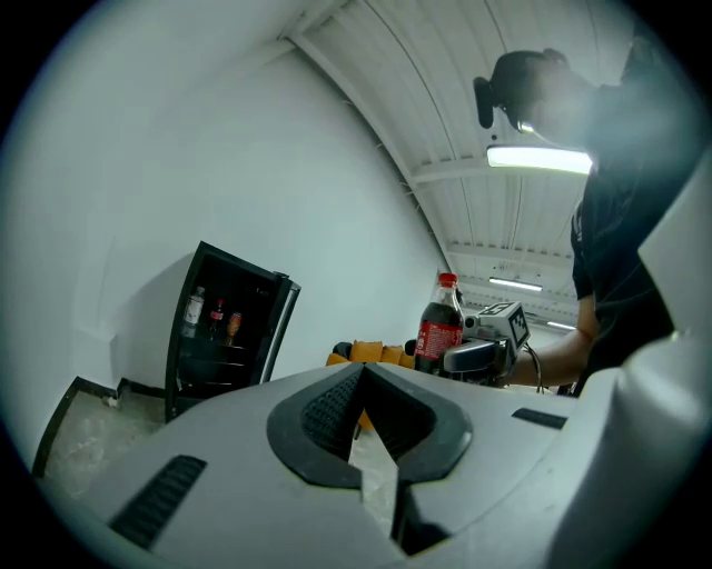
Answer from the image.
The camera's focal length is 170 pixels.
The camera is separated from the surface at (276, 295) by 0.664 metres.
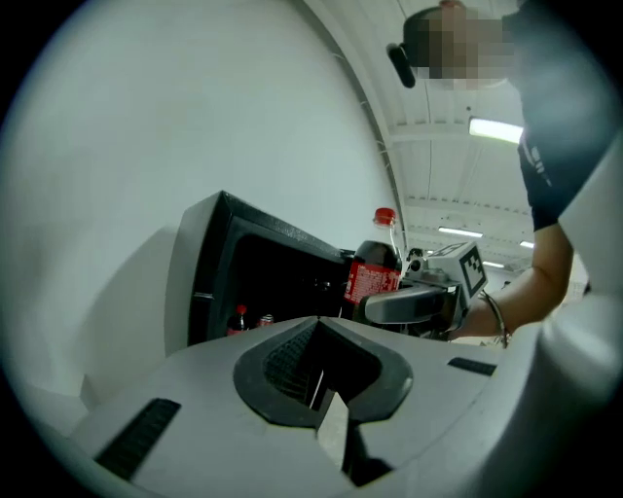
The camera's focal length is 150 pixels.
The camera is separated from the surface at (339, 217) by 1.084 metres.
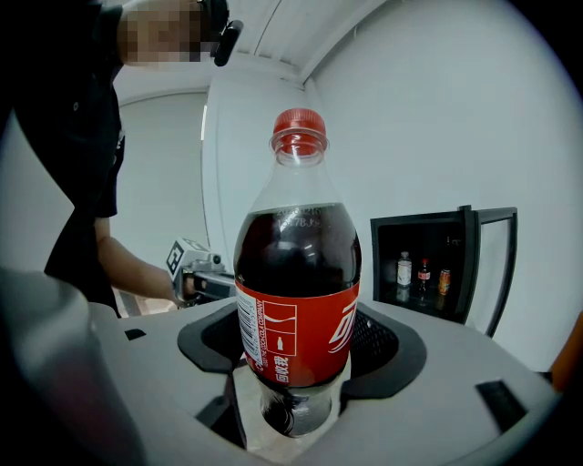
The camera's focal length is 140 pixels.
The camera is separated from the surface at (270, 115) by 0.966 metres.
